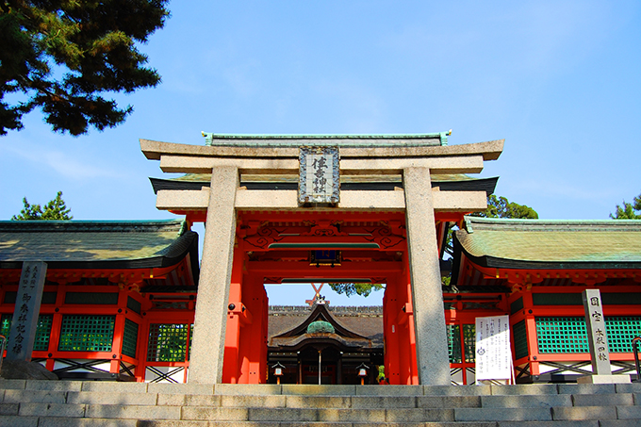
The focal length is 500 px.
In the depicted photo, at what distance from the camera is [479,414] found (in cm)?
639

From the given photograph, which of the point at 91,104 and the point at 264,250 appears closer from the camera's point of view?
the point at 91,104

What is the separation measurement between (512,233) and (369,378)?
334 inches

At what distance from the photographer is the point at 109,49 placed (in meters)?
9.19

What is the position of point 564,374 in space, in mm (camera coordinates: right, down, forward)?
(5570, 3685, 11531)

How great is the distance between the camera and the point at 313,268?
1412 centimetres

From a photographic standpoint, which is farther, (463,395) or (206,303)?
(206,303)

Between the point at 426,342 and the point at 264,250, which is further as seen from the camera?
the point at 264,250

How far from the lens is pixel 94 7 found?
30.1 feet

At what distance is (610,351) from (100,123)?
40.8ft

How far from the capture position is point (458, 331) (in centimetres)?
1311

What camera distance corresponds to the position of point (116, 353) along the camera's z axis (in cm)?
1184

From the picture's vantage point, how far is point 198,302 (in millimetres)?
9141

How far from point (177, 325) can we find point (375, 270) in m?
5.56

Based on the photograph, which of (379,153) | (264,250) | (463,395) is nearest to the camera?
(463,395)

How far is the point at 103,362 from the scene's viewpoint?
11.9m

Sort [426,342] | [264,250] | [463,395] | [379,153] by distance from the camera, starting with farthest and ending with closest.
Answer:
1. [264,250]
2. [379,153]
3. [426,342]
4. [463,395]

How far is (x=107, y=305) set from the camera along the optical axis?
12273mm

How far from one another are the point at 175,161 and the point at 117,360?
4984 mm

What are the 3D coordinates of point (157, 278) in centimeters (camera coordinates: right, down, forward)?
(-439, 176, 1363)

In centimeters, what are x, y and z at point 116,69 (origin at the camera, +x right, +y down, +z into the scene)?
(-397, -281, 981)

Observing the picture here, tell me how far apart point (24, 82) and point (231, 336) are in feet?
22.6

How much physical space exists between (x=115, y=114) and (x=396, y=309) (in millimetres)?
9112
